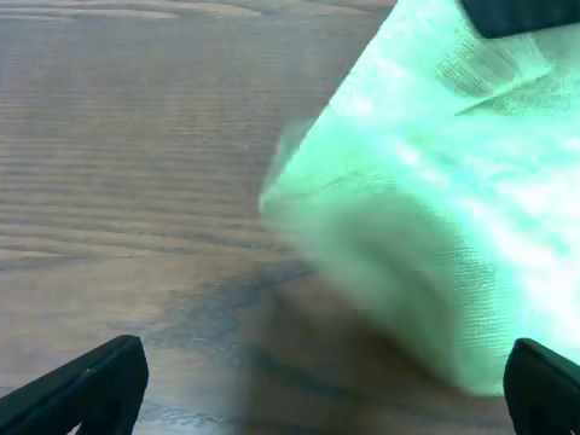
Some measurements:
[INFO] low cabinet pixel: not in the image
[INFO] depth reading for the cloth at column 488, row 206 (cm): 20.0
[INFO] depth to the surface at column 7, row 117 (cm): 25.9
